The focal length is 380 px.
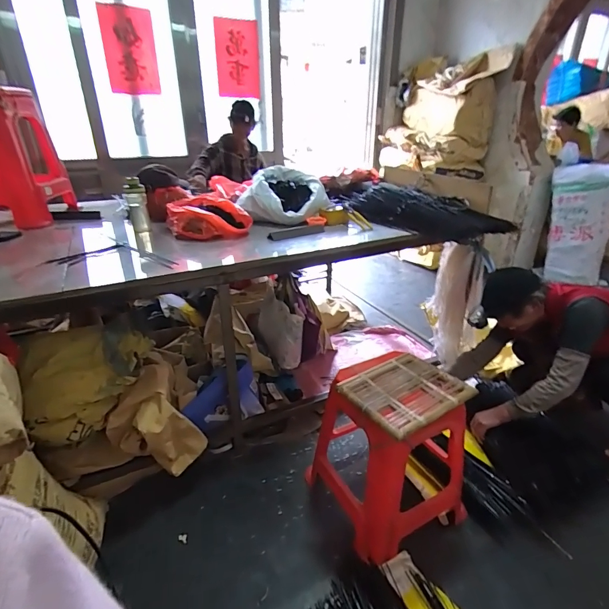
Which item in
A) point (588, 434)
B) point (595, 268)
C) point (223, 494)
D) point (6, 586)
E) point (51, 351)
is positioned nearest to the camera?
point (6, 586)

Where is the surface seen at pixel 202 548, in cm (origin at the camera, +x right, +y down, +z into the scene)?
(-30.0, 71.6, 110.3)

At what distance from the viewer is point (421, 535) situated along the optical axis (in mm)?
1122

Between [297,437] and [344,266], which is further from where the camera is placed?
[344,266]

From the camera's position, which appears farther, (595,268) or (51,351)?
(595,268)

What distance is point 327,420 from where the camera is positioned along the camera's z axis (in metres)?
1.159

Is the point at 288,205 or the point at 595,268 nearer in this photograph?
the point at 288,205

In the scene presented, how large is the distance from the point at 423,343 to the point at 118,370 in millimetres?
1438

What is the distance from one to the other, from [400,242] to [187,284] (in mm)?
736

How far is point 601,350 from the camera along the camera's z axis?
3.988ft

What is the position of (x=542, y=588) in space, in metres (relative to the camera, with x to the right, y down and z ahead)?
(0.615, 0.732, 0.970)

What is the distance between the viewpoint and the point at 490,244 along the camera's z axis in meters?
2.655

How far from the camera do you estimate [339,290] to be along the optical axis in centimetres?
243.8

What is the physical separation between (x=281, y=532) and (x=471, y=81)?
2.629 meters

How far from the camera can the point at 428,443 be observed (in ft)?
4.015

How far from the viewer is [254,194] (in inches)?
56.48

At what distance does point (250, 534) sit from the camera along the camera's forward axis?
3.733 ft

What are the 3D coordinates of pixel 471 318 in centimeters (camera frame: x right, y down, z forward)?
(59.4, 5.0, 133.3)

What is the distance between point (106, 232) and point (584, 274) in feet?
8.885

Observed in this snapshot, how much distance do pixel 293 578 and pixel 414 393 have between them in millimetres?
622

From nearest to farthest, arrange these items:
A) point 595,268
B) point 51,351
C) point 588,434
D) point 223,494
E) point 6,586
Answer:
point 6,586, point 51,351, point 223,494, point 588,434, point 595,268

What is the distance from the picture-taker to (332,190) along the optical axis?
6.125 ft

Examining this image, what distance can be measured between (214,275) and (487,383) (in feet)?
4.099
